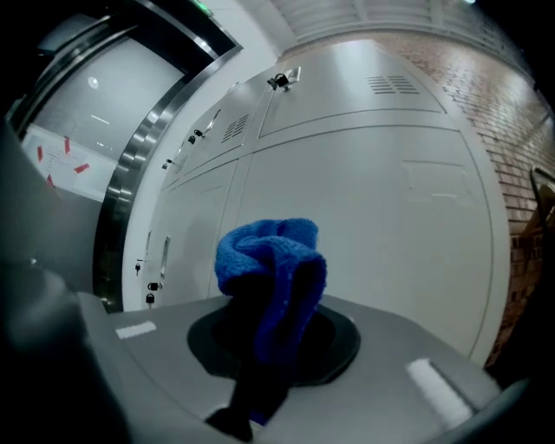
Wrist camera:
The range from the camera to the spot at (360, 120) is 109mm.
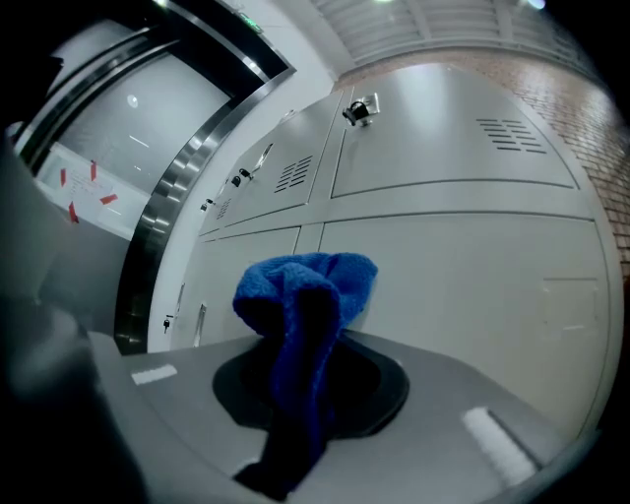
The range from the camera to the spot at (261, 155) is 395mm.
